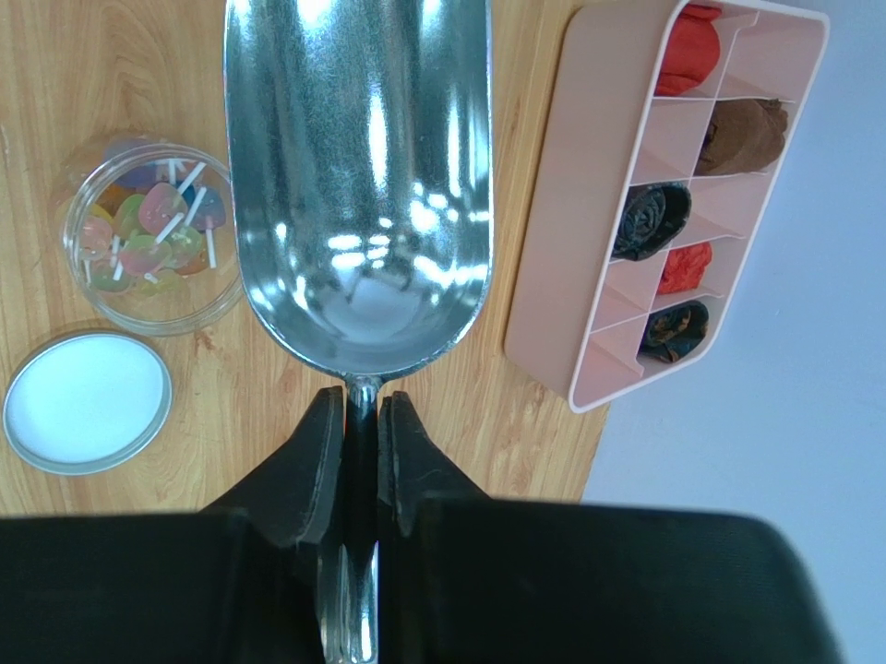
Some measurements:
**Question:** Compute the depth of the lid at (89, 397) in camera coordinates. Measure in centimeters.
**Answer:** 32.3 cm

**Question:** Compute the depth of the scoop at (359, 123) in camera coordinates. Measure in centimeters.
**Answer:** 12.2 cm

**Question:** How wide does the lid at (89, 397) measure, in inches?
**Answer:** 3.4 in

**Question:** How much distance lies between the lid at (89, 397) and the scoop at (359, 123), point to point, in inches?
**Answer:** 10.3 in

